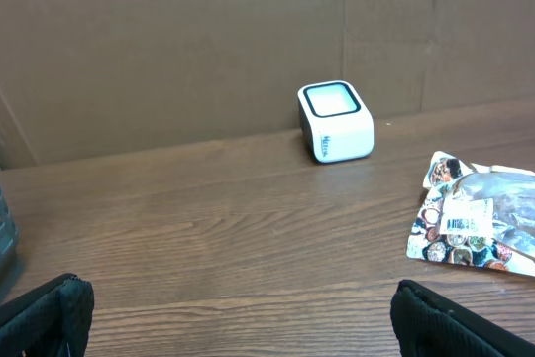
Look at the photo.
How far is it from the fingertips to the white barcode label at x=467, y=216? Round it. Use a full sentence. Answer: Right now, the white barcode label at x=467, y=216 is 0.30 meters from the gripper tips.
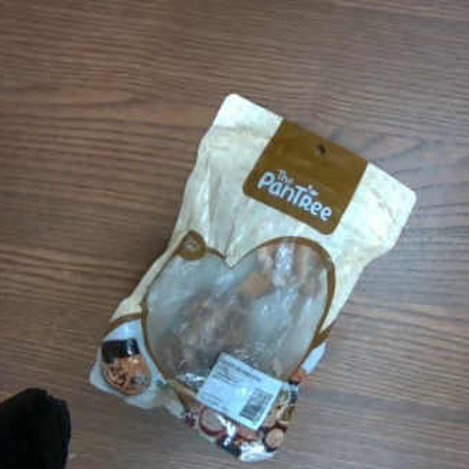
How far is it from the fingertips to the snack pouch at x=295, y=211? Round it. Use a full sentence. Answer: Right now, the snack pouch at x=295, y=211 is 0.22 meters from the gripper tips.
